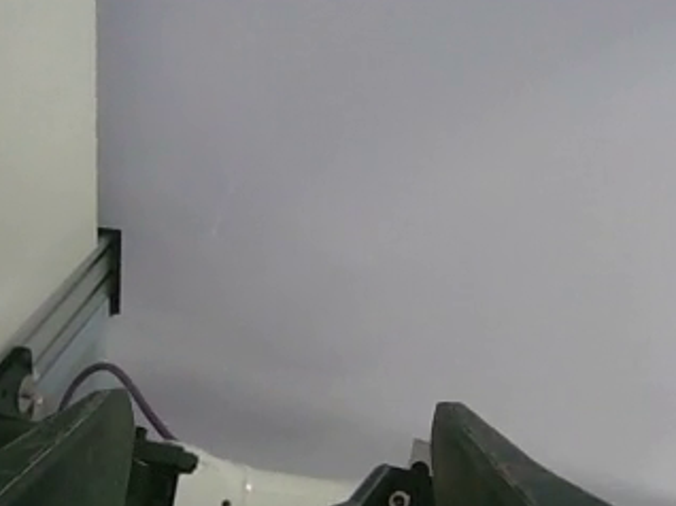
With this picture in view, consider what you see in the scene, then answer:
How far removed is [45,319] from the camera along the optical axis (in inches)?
26.42

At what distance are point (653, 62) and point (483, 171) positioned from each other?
0.532 ft

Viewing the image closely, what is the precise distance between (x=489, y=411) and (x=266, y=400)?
0.763 ft

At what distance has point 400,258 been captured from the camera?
79.7 cm

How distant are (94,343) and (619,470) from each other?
556 millimetres

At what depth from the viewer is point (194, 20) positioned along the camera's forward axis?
2.394 ft

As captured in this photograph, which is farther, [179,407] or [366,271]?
[179,407]

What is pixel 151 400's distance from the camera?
0.891 m

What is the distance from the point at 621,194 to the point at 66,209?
1.574 ft

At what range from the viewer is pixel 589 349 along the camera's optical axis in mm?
817

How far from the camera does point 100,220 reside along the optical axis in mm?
812

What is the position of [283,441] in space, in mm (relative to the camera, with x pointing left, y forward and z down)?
(59, 894, 204)

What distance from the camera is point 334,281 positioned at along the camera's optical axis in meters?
0.815

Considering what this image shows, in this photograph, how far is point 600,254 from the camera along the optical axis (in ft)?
2.551

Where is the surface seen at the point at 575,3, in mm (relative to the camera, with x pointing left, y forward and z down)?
(-190, 695, -200)

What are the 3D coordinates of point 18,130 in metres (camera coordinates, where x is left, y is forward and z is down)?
(0.223, 0.581, -0.085)

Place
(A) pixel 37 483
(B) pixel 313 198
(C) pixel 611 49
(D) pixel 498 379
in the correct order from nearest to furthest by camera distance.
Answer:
(A) pixel 37 483
(C) pixel 611 49
(B) pixel 313 198
(D) pixel 498 379

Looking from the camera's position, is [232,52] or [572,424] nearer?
[232,52]

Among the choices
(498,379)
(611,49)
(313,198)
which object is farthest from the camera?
(498,379)

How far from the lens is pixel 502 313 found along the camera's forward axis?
81.1cm

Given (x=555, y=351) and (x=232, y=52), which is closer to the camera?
(x=232, y=52)

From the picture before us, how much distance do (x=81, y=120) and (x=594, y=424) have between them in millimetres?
574

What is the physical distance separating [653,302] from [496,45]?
284mm
